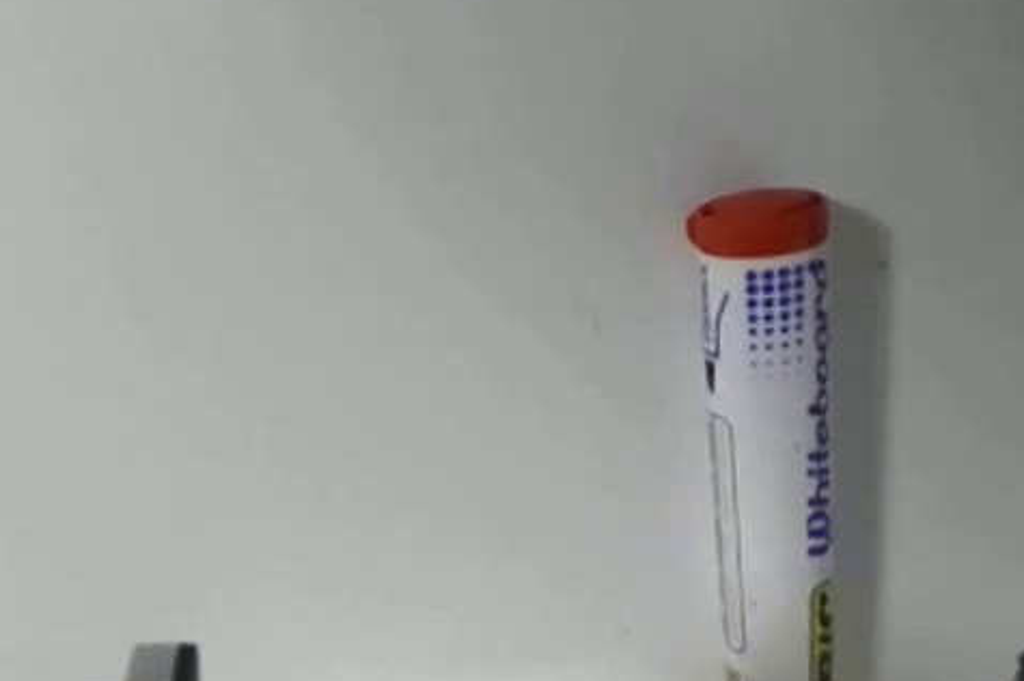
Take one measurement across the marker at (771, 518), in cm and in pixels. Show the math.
Actual size: about 1.9 cm
Edges: (714, 519), (830, 517)
Apparent size = sqrt((830 - 714)^2 + (519 - 517)^2) = 116 px
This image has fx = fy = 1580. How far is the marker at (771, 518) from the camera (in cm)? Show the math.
Depth = focal length * actual size / apparent size = 1580 * 1.9 / 116 = 25.9 cm
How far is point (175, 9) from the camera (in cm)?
23.5
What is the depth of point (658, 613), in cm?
28.3
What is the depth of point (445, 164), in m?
0.248
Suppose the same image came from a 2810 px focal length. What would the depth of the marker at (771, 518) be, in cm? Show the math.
Depth = focal length * actual size / apparent size = 2810 * 1.9 / 116 = 46.0 cm
